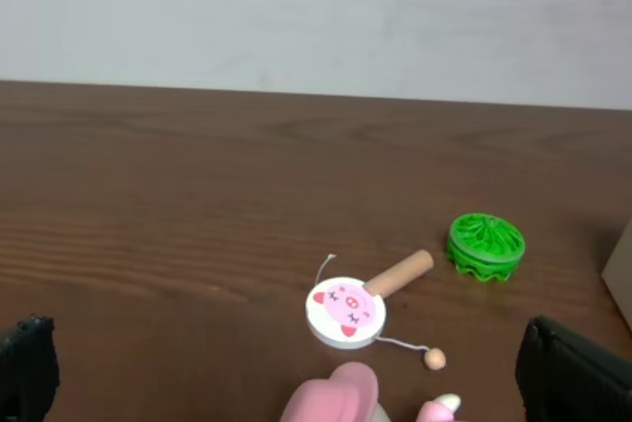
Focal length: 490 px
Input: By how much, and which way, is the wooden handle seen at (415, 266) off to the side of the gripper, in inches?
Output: right by 4 inches
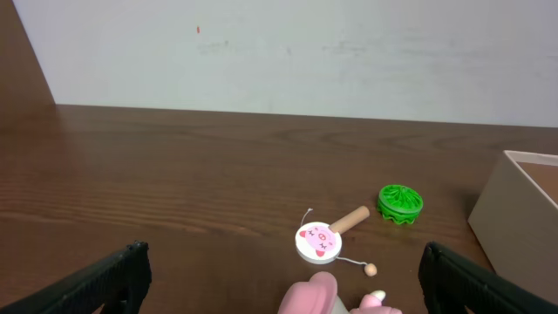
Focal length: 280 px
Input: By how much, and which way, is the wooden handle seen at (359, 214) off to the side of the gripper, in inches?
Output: right by 4 inches
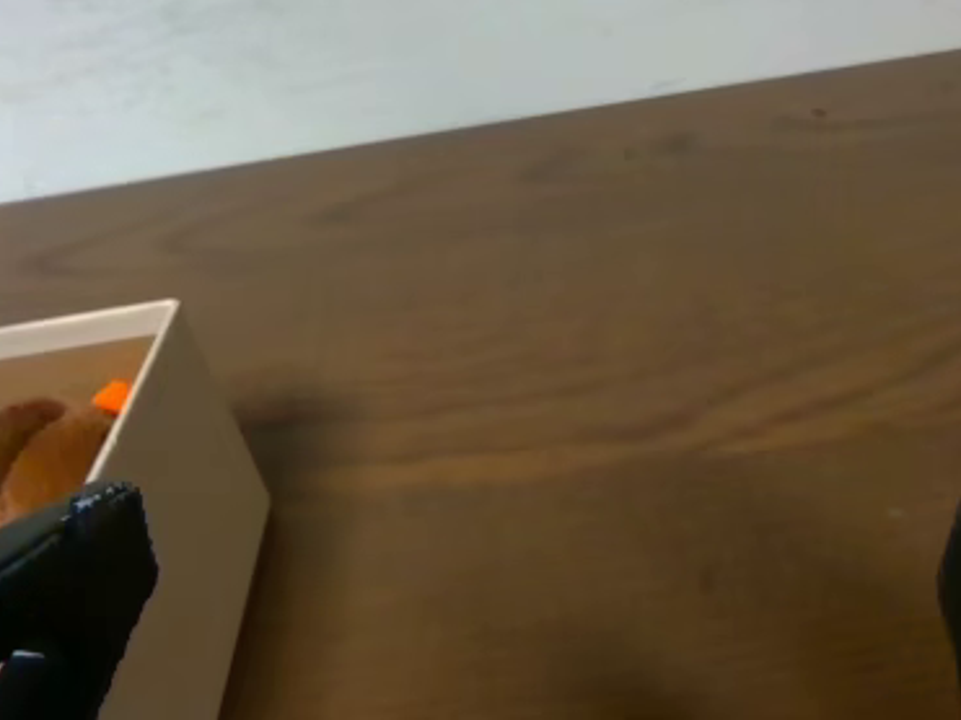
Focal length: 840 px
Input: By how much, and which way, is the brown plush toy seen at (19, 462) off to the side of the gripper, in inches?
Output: left by 6 inches
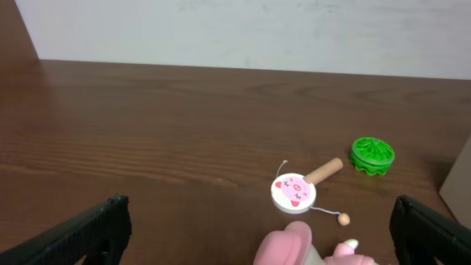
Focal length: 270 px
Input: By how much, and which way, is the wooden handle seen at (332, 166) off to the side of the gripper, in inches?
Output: right by 4 inches
